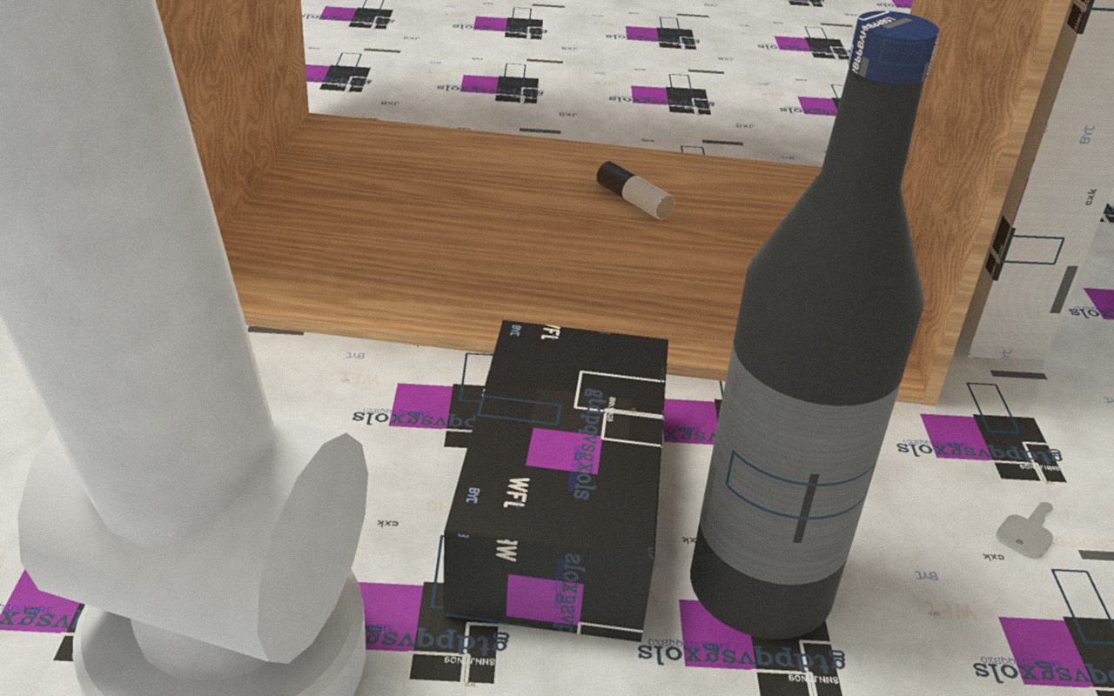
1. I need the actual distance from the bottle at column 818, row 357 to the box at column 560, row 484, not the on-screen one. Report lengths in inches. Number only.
6.1
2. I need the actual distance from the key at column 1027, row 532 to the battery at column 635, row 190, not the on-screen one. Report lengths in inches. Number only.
15.6
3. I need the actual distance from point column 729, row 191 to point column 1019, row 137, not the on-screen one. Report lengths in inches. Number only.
13.1
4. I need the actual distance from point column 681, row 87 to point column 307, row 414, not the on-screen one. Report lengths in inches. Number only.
23.7
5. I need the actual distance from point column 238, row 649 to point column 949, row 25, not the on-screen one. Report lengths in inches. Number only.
24.1
